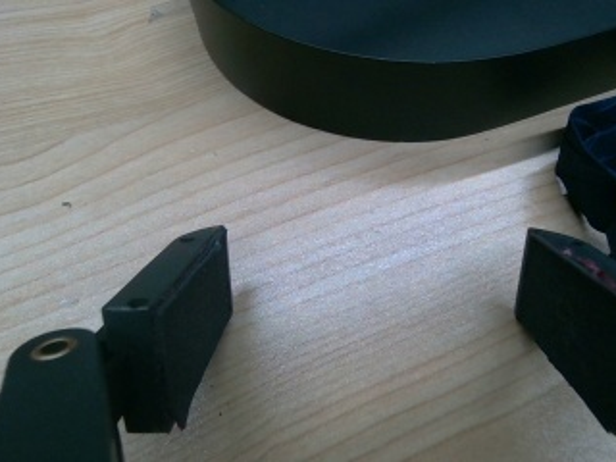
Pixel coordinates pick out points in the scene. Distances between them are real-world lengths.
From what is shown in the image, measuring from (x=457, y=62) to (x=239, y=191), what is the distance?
0.067m

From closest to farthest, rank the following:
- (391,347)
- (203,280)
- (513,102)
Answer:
(203,280) < (391,347) < (513,102)

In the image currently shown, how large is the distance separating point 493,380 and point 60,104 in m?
0.153

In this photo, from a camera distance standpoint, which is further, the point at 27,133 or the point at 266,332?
the point at 27,133

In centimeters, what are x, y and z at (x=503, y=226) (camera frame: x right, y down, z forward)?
(5.4, -0.1, 11.1)

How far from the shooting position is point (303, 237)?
11.3 cm

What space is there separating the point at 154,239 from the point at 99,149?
3.9 centimetres

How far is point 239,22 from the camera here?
0.371ft

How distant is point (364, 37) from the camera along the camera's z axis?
0.106m

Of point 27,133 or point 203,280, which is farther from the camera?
point 27,133

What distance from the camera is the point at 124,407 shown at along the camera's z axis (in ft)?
0.210

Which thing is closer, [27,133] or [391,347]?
[391,347]

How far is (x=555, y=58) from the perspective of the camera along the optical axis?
4.25 inches

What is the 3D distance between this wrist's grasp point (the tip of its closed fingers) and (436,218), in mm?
21

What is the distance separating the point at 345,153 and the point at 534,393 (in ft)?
0.264

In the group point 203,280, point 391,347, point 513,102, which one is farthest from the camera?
point 513,102

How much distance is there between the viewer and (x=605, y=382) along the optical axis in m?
0.065

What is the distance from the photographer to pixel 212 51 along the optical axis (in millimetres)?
141

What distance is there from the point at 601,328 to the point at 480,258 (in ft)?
0.140

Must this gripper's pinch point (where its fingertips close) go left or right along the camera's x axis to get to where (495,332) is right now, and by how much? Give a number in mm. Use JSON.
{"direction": "right", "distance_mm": 27}

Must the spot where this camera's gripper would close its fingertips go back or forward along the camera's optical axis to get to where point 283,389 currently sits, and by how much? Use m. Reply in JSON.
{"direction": "back", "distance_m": 0.018}

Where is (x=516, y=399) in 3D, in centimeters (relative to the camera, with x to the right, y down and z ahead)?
(4.7, 3.8, 9.0)

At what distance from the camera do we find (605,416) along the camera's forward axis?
6.5cm

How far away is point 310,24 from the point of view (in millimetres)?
109

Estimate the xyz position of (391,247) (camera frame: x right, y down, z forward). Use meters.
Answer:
(0.022, 0.004, 0.110)

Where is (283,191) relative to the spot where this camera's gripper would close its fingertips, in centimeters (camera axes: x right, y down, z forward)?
(-2.4, -1.8, 0.9)

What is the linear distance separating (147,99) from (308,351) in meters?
0.099
